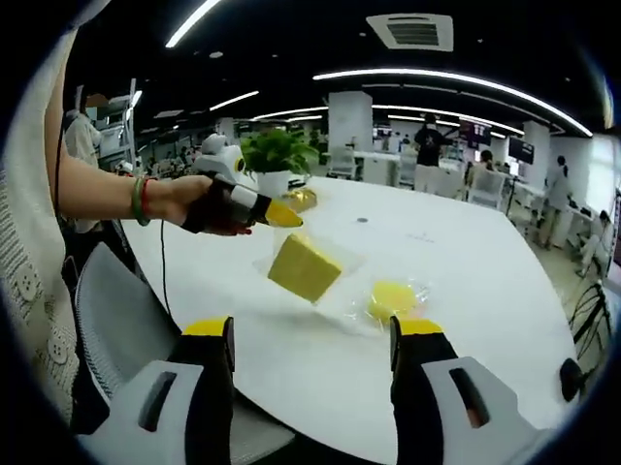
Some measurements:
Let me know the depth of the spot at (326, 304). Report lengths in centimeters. 35 centimeters.
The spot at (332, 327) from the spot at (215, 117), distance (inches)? 247 inches.
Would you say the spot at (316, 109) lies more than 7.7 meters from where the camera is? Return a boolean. False
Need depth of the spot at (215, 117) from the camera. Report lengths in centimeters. 478 centimeters.
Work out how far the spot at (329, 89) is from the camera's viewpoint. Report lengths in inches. 184 inches.
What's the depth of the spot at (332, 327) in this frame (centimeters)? 30 centimeters.
